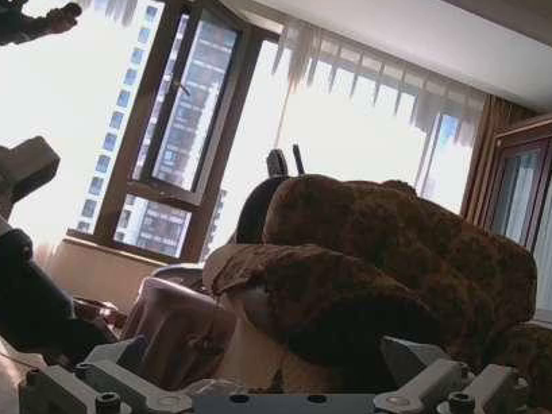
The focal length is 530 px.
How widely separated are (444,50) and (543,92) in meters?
0.716

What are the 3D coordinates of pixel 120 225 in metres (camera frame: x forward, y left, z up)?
(3.371, 1.013, -0.123)

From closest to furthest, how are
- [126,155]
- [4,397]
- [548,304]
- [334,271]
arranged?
[334,271], [4,397], [548,304], [126,155]

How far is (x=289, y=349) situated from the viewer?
93.4cm

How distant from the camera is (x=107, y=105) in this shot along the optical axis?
3.283 meters

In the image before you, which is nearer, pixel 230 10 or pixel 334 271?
pixel 334 271

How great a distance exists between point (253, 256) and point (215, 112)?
251.9 centimetres

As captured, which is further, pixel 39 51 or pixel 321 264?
pixel 39 51

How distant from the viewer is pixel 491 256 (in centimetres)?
173.0

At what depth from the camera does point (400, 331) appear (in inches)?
38.11

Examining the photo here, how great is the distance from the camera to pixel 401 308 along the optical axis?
37.28 inches

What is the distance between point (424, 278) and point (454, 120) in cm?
246.7

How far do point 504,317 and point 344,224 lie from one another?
58.9 cm

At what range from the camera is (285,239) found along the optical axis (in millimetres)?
1524

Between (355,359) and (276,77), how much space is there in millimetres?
2788

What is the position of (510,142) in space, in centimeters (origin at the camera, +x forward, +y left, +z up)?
(352.9, -151.1, 41.7)

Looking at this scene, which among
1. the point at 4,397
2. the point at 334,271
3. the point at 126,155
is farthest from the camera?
the point at 126,155

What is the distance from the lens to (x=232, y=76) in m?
3.572

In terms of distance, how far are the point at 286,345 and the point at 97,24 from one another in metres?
2.969

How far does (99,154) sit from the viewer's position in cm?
328.5

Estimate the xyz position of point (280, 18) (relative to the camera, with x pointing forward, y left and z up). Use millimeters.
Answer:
(3539, -20, 1248)

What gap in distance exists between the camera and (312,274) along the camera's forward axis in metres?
0.950

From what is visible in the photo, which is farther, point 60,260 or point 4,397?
point 60,260
